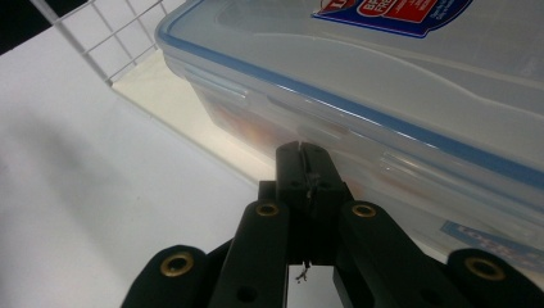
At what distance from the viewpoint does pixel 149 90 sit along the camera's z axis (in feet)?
0.731

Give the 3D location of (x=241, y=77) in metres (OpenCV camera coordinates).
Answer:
(-0.010, -0.026, 0.094)

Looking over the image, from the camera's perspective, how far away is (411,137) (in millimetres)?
71

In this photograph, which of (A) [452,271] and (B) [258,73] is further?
(B) [258,73]

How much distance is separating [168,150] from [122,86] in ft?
0.274

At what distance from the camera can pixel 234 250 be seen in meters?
0.062

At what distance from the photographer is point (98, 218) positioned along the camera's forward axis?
177mm

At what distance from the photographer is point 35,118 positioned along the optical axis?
25.7 centimetres

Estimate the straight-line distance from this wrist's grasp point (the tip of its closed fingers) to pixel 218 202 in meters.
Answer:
0.072

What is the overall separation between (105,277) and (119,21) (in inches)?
12.57

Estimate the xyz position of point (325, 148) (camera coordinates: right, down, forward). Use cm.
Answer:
(1.9, -0.2, 10.0)

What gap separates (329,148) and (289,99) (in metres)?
0.023

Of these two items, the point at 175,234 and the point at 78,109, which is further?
the point at 78,109

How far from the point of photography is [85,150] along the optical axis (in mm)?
217

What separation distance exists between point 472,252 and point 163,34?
0.136 metres

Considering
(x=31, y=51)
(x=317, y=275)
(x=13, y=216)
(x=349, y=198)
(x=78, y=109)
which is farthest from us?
(x=31, y=51)

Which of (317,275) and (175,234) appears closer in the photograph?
(317,275)

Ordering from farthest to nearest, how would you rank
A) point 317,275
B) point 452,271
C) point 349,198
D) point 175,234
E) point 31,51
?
point 31,51 > point 175,234 > point 317,275 > point 349,198 > point 452,271

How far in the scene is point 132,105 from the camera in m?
0.239

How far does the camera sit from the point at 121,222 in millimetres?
171

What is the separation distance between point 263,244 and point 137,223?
0.134m

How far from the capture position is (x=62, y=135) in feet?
0.768

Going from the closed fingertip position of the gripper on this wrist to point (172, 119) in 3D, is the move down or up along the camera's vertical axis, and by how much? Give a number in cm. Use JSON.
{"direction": "up", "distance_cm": 3.0}

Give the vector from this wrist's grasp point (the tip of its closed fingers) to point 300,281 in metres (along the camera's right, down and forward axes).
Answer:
(0.005, 0.053, 0.017)

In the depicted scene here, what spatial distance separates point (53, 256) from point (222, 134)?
4.94 inches

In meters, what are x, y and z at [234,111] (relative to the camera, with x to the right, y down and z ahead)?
(-0.019, -0.021, 0.139)

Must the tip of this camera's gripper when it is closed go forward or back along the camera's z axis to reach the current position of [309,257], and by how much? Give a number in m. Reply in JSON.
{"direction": "back", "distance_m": 0.028}
